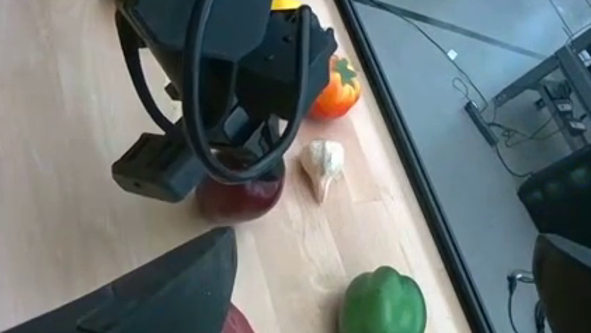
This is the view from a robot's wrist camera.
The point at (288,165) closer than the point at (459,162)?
Yes.
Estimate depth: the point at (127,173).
Approximately 11.0 in.
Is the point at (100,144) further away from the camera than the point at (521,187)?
No.
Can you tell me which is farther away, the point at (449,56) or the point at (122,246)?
The point at (449,56).
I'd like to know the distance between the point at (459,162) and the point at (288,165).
Approximately 77.5 in.
